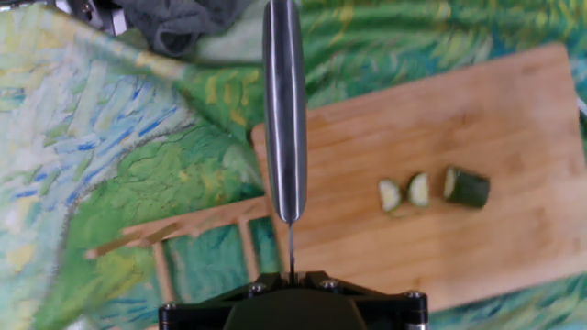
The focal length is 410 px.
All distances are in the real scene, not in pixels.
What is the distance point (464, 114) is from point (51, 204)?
0.452m

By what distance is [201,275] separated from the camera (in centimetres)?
45.4

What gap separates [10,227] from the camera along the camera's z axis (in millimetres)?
453

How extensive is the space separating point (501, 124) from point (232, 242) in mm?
309

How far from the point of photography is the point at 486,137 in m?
0.431

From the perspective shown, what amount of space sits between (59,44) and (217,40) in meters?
0.171

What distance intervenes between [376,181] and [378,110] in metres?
0.074

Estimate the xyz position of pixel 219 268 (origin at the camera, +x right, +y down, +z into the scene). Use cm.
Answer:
(-8.4, 10.6, 45.3)

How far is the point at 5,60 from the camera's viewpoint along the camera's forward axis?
44.7 centimetres

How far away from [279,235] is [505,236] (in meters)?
0.237

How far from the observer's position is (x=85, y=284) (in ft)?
1.492

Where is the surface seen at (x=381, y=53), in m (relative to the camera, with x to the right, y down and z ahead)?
(0.089, -0.124, 0.439)

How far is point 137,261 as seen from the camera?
1.487ft

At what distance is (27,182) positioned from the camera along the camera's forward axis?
453 mm

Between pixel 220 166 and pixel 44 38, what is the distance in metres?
0.234

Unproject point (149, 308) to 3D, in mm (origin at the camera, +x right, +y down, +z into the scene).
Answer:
(-162, 151, 456)

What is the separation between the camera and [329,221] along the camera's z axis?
17.13 inches

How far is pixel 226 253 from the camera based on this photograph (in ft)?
1.481
